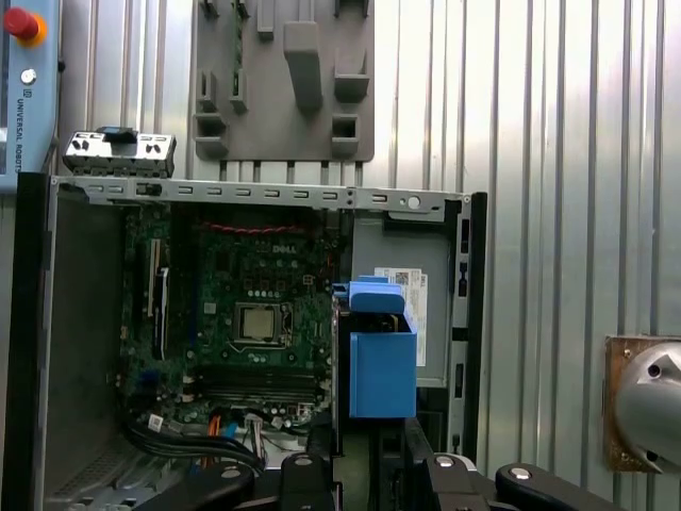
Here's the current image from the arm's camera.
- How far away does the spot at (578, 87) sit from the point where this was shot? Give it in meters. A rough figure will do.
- 0.50 meters
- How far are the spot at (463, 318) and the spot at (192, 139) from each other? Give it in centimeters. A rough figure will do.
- 37 centimeters
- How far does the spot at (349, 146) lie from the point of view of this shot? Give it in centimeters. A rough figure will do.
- 46 centimeters
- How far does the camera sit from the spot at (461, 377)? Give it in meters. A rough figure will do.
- 0.32 meters
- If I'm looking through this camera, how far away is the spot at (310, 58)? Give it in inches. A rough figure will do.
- 14 inches
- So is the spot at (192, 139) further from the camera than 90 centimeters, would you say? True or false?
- false
